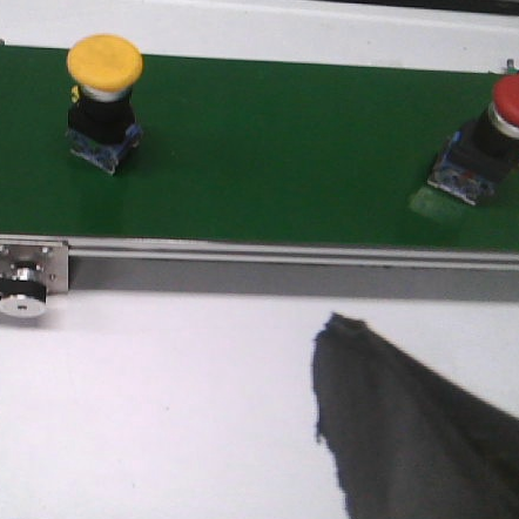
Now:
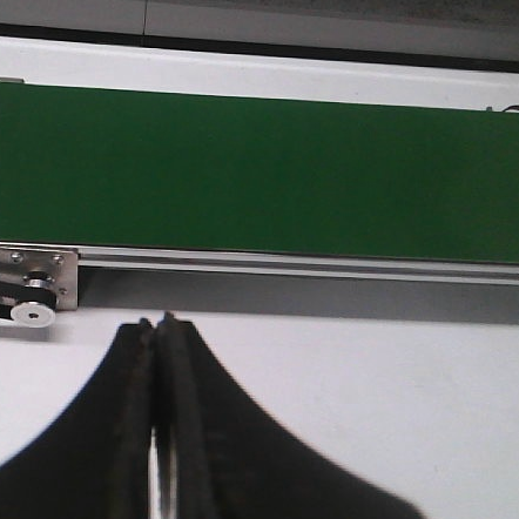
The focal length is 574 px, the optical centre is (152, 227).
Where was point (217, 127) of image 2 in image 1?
[217, 94]
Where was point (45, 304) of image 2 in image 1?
[34, 297]
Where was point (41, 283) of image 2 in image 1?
[29, 273]
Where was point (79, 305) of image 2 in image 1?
[70, 288]
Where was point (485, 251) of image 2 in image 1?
[499, 237]
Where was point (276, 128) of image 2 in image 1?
[281, 95]
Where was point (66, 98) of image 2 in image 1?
[51, 60]
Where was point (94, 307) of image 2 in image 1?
[85, 289]
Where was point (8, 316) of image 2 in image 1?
out of view
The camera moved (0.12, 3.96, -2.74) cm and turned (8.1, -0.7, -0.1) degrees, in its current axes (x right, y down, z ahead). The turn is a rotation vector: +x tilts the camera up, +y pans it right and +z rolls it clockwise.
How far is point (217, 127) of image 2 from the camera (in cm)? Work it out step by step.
Match in image 1: (217, 94)
Lens distortion: small
Without the rotation = (217, 94) rotated by (-8.1, 0.7, 0.1) degrees = (223, 177)
Parallax in y = 177 - 127 = 50 px
Pixels from centre = 177 - 227 = -50 px
Depth = (focal length * move down - pixels from centre * move ahead) / parallax = (574 * 3.96 - (-50) * (-2.74)) / 50 = (2273.04 - 137) / 50 = 2136.04 / 50 = 42.7 cm
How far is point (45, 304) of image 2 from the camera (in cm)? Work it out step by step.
Match in image 1: (34, 297)
Lens distortion: small
Without the rotation = (34, 297) rotated by (-8.1, 0.7, 0.1) degrees = (38, 381)
Parallax in y = 381 - 304 = 77 px
Pixels from centre = 381 - 227 = 154 px
Depth = (focal length * move down - pixels from centre * move ahead) / parallax = (574 * 3.96 - 154 * (-2.74)) / 77 = (2273.04 - (-421.96)) / 77 = 2695 / 77 = 35.0 cm
